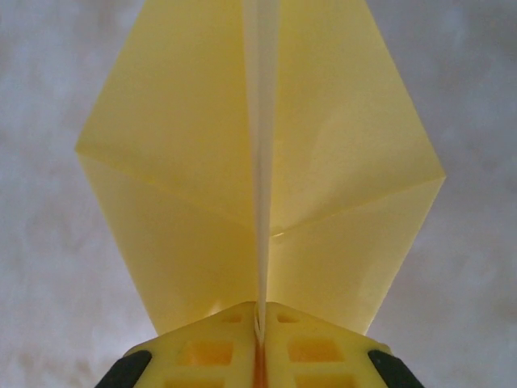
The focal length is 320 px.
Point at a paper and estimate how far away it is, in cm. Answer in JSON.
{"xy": [261, 165], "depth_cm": 16.4}
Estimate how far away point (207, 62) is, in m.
0.17
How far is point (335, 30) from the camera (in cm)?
15.5
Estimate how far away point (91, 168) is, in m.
0.18
